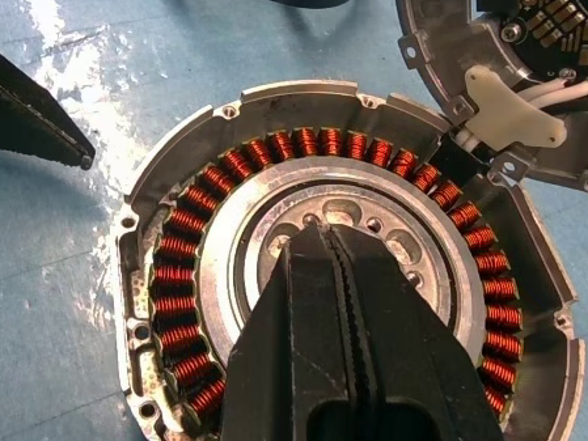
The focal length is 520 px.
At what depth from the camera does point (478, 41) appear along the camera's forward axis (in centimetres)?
11.3

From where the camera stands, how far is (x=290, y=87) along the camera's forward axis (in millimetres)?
122

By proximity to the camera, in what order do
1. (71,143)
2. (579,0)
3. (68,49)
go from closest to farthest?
(579,0), (71,143), (68,49)

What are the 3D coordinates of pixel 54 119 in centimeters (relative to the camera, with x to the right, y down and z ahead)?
(-5.8, -2.4, 12.0)

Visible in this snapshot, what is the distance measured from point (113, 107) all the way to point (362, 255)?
0.336ft

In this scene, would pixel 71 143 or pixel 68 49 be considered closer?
pixel 71 143

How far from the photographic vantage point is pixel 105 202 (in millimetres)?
139

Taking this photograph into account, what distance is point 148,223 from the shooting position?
0.112m

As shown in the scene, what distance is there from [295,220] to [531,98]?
5.7 centimetres

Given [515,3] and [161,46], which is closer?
[515,3]

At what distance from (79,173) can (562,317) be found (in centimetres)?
12.5

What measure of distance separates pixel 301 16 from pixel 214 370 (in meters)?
0.136

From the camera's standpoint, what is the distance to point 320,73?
17.9cm

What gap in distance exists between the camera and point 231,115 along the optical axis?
0.119 meters

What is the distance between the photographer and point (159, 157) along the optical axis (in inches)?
4.28

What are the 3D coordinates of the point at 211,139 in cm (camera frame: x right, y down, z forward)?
(-1.9, -1.9, 11.9)

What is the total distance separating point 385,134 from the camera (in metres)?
0.133
